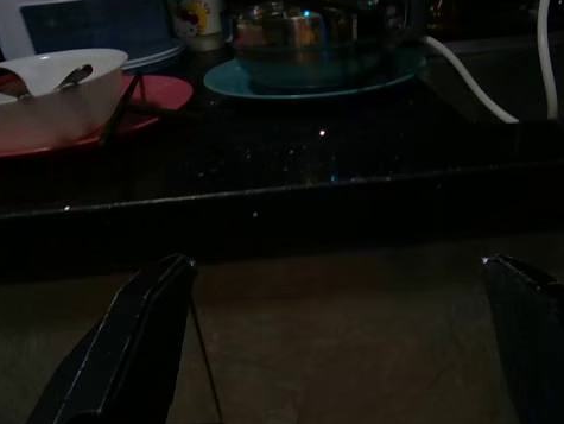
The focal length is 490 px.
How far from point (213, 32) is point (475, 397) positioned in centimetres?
59.9

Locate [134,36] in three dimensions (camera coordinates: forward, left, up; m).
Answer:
(0.645, 0.193, 0.231)

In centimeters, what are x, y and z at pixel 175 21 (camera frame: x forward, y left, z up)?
(73.5, 16.0, 28.5)

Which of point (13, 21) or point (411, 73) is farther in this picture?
point (13, 21)

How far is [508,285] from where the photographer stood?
9.5cm

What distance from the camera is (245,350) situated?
389 mm

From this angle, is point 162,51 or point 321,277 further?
point 162,51

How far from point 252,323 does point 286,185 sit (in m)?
0.13

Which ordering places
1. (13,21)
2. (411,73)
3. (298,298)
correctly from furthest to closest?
(13,21), (411,73), (298,298)

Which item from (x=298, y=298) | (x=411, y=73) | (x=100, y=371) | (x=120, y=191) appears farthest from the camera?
(x=411, y=73)

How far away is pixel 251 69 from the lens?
0.43 metres

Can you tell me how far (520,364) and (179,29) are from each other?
73.8 cm

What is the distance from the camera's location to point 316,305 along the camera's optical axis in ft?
1.20

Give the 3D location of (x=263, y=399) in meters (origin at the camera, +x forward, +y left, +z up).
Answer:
(0.421, 0.016, -0.164)

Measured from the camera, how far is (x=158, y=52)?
652 millimetres

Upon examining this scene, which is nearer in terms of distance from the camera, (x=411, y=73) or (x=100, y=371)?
(x=100, y=371)

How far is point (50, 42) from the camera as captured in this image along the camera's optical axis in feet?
1.96

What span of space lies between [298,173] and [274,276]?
0.09m

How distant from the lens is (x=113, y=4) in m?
0.60

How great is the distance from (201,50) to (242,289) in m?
0.50

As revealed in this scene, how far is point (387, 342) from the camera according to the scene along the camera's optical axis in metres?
0.39

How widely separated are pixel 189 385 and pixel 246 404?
0.05 m

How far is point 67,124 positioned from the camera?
0.35 m
